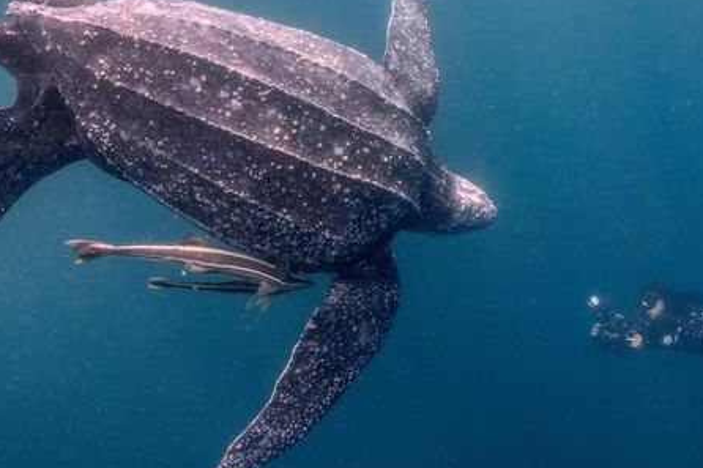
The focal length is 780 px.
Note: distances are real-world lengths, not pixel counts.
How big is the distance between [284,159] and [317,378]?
154 centimetres

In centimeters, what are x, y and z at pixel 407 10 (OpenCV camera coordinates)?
(46, -184, 630)

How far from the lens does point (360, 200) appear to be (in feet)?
14.8

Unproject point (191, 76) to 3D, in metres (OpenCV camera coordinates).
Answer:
(-0.85, -0.85, 4.19)

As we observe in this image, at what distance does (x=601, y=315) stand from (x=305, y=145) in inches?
478

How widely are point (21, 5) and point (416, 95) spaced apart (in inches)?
104

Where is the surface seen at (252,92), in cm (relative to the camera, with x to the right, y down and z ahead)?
(-53, -77, 423)

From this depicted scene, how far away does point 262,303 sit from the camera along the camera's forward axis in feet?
16.3

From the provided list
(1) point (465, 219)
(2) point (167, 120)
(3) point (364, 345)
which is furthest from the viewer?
(1) point (465, 219)

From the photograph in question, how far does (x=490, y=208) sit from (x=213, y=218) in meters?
2.69

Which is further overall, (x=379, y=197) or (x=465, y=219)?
(x=465, y=219)

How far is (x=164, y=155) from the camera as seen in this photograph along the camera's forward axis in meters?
4.24

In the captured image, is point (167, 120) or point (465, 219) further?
point (465, 219)

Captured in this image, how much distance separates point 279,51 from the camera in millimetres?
4460

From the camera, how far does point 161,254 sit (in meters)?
4.84

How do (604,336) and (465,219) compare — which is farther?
(604,336)

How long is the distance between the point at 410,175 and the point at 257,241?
1.02 meters

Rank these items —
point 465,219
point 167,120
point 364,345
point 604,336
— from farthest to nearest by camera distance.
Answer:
1. point 604,336
2. point 465,219
3. point 364,345
4. point 167,120

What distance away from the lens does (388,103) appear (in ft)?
15.7

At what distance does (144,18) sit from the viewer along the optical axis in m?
4.42

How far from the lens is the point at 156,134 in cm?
423

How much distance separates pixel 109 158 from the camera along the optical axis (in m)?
4.48

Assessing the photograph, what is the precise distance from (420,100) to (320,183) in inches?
63.0
